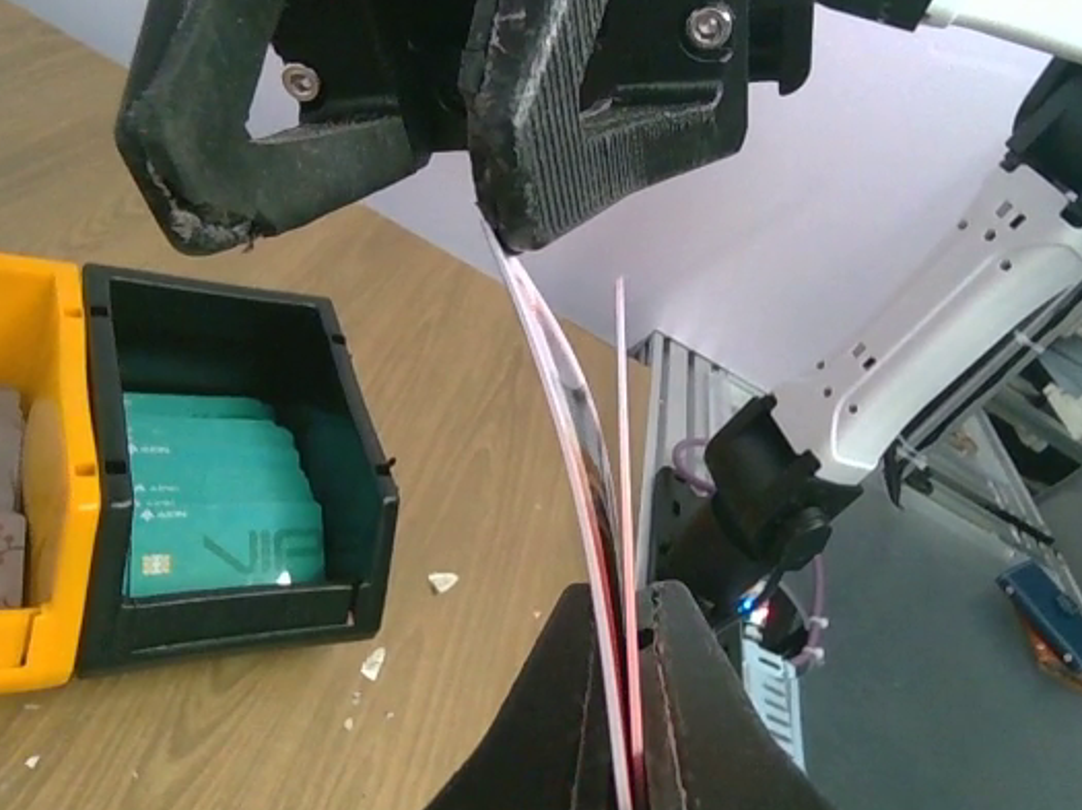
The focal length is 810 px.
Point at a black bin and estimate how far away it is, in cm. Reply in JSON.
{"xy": [161, 334], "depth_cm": 40.8}
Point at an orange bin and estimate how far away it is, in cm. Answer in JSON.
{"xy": [23, 301], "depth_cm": 35.9}
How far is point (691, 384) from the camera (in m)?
0.786
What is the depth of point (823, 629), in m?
0.593
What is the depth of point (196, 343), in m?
0.423
